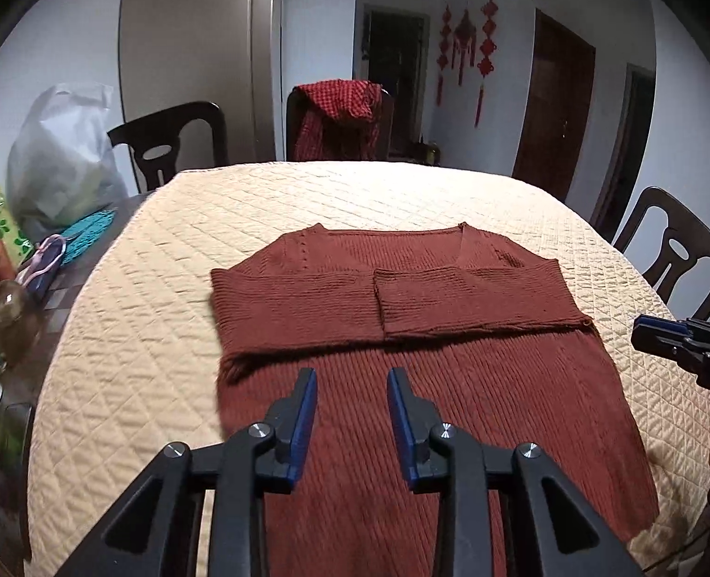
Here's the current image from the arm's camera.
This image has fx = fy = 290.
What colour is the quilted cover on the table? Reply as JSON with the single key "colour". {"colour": "cream"}
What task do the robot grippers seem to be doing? They seem to be folding a garment laid out on a table.
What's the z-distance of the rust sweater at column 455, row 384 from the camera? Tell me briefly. Looks like 185 mm.
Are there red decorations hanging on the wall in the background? Yes, there are.
